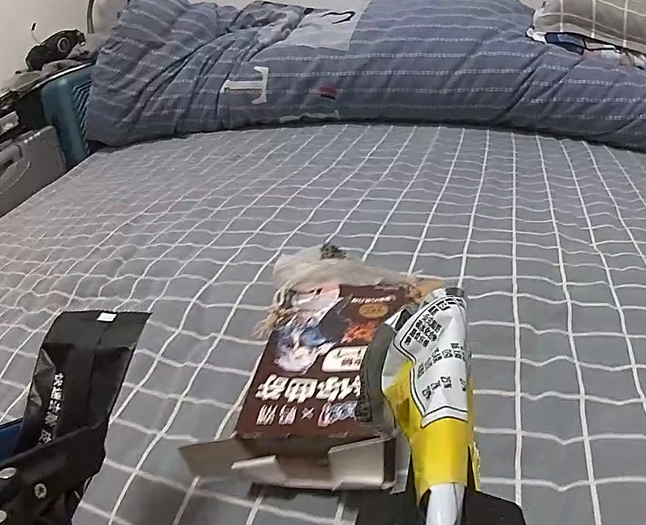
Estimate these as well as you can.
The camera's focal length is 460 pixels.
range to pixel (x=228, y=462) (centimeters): 24.5
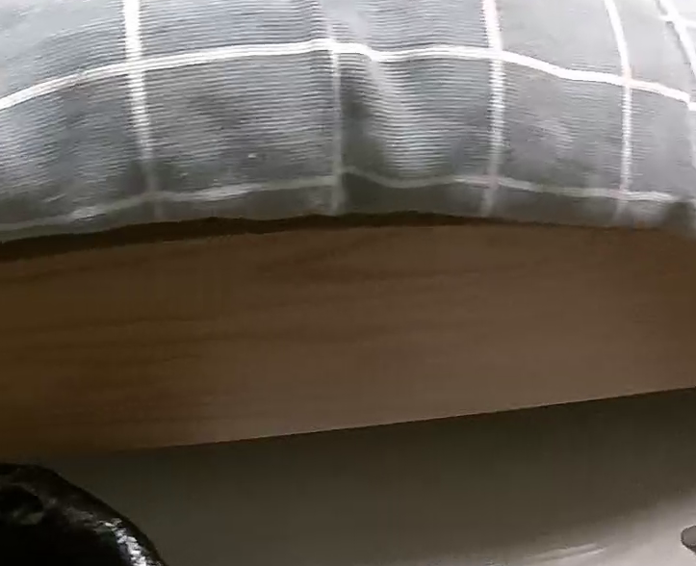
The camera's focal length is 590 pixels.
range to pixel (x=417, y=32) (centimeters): 14.8
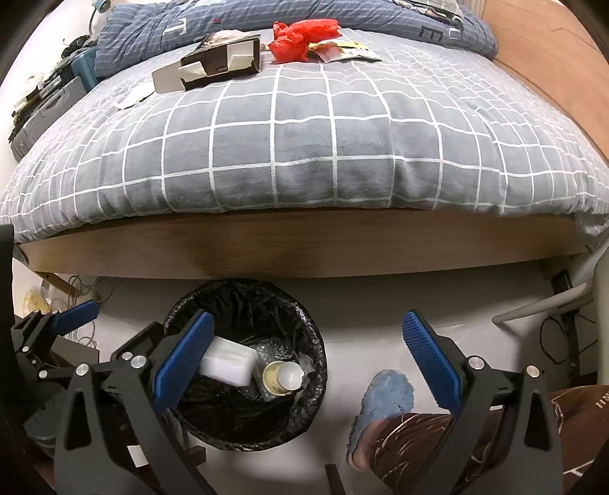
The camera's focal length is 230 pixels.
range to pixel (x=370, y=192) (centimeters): 18.5
